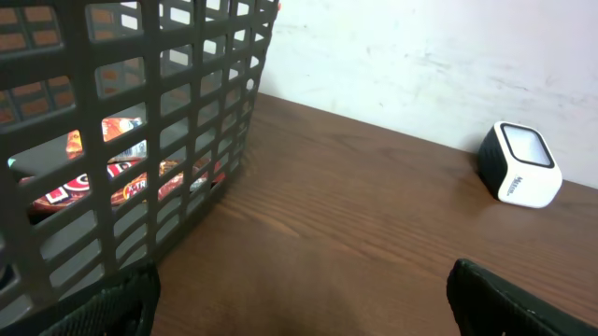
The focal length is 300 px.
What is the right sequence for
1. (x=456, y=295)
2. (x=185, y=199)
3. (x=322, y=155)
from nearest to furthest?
(x=456, y=295)
(x=185, y=199)
(x=322, y=155)

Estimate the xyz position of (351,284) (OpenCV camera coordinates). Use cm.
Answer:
(4.8, 11.0, 28.8)

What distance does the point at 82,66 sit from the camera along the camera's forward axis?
0.10 m

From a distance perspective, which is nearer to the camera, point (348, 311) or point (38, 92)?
point (348, 311)

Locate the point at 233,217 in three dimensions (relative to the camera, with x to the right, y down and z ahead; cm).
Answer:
(-7.4, 5.2, 32.8)

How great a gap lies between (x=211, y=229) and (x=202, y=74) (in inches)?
6.81

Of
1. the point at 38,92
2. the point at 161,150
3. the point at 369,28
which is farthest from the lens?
the point at 369,28

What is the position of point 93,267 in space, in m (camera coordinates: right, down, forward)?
(-0.113, 0.054, 0.164)

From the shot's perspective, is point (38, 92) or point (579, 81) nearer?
point (38, 92)

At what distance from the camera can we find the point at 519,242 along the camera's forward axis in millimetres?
391

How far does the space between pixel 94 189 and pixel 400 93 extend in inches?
20.89

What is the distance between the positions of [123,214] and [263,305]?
14.2 centimetres

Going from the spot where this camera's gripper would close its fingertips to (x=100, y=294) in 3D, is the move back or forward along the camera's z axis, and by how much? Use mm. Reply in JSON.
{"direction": "back", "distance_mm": 22}

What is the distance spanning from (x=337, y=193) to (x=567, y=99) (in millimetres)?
442

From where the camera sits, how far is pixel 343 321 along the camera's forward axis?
25.6 centimetres

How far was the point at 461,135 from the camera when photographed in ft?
1.90

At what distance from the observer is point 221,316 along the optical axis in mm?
239

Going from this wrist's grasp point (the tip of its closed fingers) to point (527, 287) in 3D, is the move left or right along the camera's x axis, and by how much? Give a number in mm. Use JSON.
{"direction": "right", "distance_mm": 248}

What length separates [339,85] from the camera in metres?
0.58

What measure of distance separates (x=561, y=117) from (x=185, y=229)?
0.63m

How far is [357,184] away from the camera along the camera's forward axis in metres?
0.42

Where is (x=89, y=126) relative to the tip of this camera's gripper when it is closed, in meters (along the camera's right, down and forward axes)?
(-0.081, -0.050, 0.021)

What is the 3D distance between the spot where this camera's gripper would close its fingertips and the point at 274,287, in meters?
0.19

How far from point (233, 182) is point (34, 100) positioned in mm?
233

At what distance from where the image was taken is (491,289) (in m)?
0.07

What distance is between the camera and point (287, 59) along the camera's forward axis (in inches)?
22.83
